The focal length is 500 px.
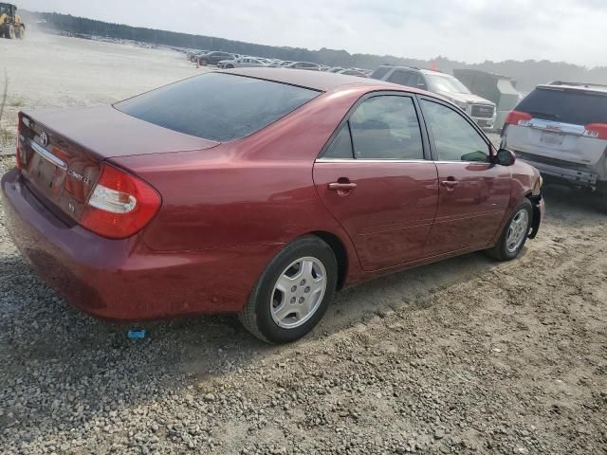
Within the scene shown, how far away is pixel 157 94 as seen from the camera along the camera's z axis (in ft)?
11.8

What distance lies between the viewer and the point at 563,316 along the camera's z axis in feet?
13.2

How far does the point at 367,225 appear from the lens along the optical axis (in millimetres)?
3207

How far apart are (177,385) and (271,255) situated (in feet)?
2.76

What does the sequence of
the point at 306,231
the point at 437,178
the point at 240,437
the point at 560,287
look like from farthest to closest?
1. the point at 560,287
2. the point at 437,178
3. the point at 306,231
4. the point at 240,437

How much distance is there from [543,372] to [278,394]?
1.77m

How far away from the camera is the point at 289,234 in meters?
2.76

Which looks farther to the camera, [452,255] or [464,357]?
[452,255]

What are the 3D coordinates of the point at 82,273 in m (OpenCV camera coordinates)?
(-1.02, 0.21, 2.29)

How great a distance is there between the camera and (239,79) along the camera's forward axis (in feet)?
11.6

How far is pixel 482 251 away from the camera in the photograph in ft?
16.8

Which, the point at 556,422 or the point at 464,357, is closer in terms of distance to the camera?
the point at 556,422

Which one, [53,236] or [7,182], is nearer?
[53,236]

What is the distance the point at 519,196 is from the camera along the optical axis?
4.76m

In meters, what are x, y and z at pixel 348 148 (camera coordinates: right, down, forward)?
(0.28, -0.49, 3.10)

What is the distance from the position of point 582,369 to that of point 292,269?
2064mm

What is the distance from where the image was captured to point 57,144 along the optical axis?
2.62 m

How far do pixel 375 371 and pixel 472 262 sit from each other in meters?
2.42

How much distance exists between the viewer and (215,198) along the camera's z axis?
7.95 feet

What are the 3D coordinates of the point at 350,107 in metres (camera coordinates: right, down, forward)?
(0.30, -0.76, 3.15)

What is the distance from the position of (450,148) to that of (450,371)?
5.82 ft

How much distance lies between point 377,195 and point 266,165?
34.5 inches

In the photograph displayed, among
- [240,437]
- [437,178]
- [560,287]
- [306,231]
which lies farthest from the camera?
[560,287]
